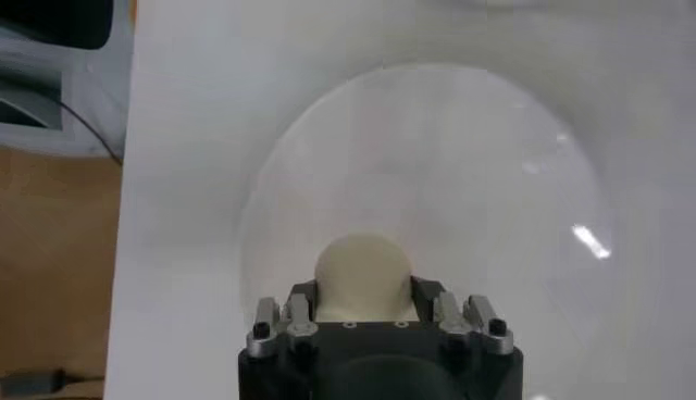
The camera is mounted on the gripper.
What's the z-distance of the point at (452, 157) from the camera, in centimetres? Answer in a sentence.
Seen from the camera, the point at (452, 157) lies at a depth of 29.5 cm.
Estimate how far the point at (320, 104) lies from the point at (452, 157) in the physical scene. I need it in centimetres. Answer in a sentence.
The distance from the point at (452, 157) to the point at (320, 104) is 11.6 cm.
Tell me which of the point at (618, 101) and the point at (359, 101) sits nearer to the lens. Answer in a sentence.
For the point at (618, 101) versus the point at (359, 101), closer to the camera is the point at (359, 101).
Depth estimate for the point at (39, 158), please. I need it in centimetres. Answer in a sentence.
Seen from the camera, the point at (39, 158) lies at a depth of 93.9 cm.
